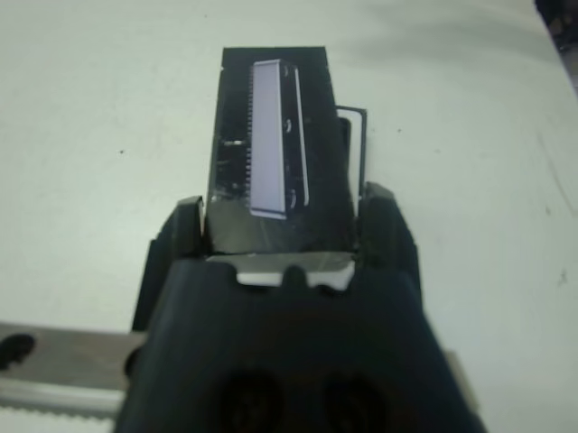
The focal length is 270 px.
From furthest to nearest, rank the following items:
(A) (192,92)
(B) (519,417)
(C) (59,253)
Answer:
(A) (192,92) > (C) (59,253) > (B) (519,417)

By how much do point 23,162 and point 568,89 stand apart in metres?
0.463

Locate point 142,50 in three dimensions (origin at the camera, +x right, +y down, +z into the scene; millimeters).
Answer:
(-122, -156, 248)

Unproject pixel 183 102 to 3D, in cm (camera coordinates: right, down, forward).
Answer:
(-7.3, -9.4, 21.8)

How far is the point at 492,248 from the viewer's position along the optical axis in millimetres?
166

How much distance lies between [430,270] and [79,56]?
338 mm

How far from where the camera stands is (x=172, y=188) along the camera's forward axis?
181mm

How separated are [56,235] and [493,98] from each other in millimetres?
348

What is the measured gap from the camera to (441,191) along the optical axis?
183mm

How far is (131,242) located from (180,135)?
0.289 ft

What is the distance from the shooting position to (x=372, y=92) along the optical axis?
226mm

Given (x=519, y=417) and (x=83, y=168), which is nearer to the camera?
(x=519, y=417)

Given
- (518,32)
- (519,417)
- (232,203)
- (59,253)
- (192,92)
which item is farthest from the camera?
(518,32)

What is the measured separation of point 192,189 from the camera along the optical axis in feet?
0.594

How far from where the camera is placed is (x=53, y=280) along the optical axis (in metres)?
0.152

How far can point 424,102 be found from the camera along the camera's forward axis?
22.2cm

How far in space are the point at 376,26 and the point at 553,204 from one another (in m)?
0.224

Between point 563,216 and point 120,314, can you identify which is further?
point 563,216

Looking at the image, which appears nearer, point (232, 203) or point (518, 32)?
point (232, 203)

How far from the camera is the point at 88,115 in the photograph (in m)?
0.210

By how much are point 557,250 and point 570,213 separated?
0.035 metres

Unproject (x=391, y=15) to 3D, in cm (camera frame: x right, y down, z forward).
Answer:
(12.5, -21.3, 27.8)

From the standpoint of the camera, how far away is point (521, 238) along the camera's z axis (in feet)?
0.555
